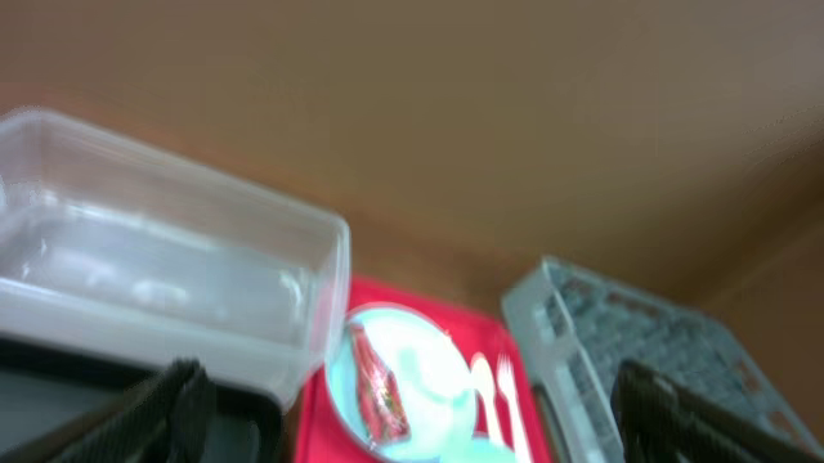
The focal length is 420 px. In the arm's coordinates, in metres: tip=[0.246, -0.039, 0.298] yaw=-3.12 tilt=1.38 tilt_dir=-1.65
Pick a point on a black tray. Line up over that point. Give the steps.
Black tray: at (58, 383)
Where the gripper would land: below the picture
Gap right in the picture ≈ -0.146 m
Gap up in the picture ≈ 0.124 m
Picture right, in the arm's axes = (cos(yaw), sin(yaw)) = (cos(-3.12), sin(-3.12)) = (-1.000, -0.022)
Picture up, in the arm's axes = (-sin(yaw), cos(yaw)) = (0.022, -1.000)
Move = gap right × picture right + gap up × picture up = -0.146 × (-1.000, -0.022) + 0.124 × (0.022, -1.000) = (0.149, -0.121) m
Target = tip + move = (0.246, -0.039) + (0.149, -0.121) = (0.395, -0.160) m
Distance to move = √(0.149² + (-0.121)²) = 0.192 m
Already lined up (within 0.02 m)? 0.192 ≥ 0.02, so no
